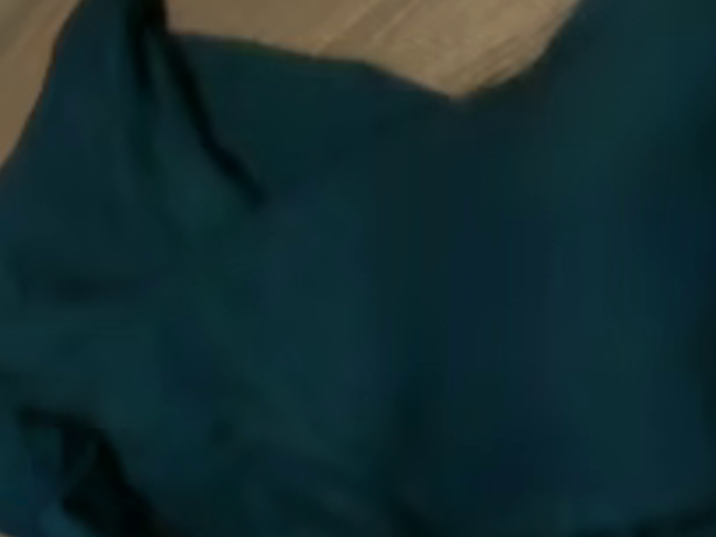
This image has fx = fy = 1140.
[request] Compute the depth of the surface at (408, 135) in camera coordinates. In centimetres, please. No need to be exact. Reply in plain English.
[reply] The surface at (408, 135) has a depth from the camera of 43 centimetres.
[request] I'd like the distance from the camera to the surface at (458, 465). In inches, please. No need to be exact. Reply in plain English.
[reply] The camera is separated from the surface at (458, 465) by 15 inches.
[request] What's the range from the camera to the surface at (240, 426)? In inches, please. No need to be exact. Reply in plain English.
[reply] The distance from the camera to the surface at (240, 426) is 19 inches.
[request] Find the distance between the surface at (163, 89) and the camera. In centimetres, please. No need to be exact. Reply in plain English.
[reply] The distance from the camera to the surface at (163, 89) is 55 centimetres.
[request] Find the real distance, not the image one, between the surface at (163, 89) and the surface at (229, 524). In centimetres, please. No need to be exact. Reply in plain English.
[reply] In the real scene, the surface at (163, 89) and the surface at (229, 524) are separated by 20 centimetres, point to point.
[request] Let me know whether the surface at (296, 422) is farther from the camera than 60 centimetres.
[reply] Nope
